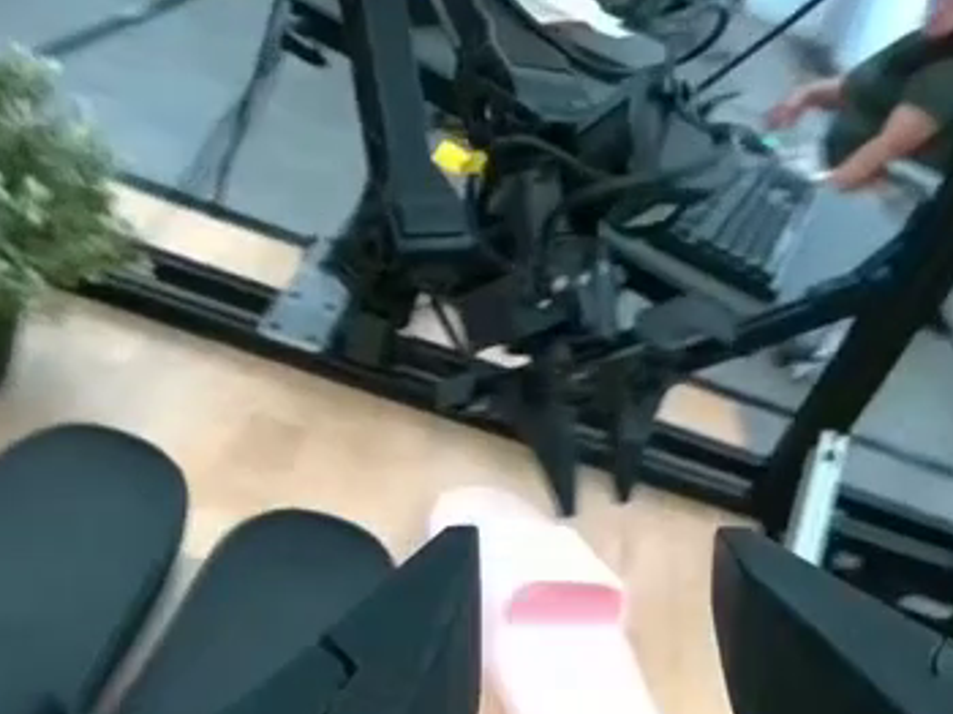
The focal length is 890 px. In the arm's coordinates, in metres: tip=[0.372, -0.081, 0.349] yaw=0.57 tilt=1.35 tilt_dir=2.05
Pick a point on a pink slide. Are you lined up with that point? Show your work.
Pink slide: at (567, 682)
Spot straight below the gripper: below the image
Error right in the image ≈ 0.140 m
Error up in the image ≈ 0.261 m
Image right, in the arm's axes = (cos(yaw), sin(yaw)) = (cos(0.57), sin(0.57)) = (0.842, 0.540)
Image up, in the arm's axes = (-sin(yaw), cos(yaw)) = (-0.540, 0.842)
Move = error right × image right + error up × image up = 0.140 × (0.842, 0.540) + 0.261 × (-0.540, 0.842) = (-0.023, 0.295) m
Target = tip + move = (0.372, -0.081) + (-0.023, 0.295) = (0.349, 0.214) m
Distance to move = √((-0.023)² + 0.295²) = 0.296 m
Lined up (within 0.02 m)? 0.296 ≥ 0.02, so no
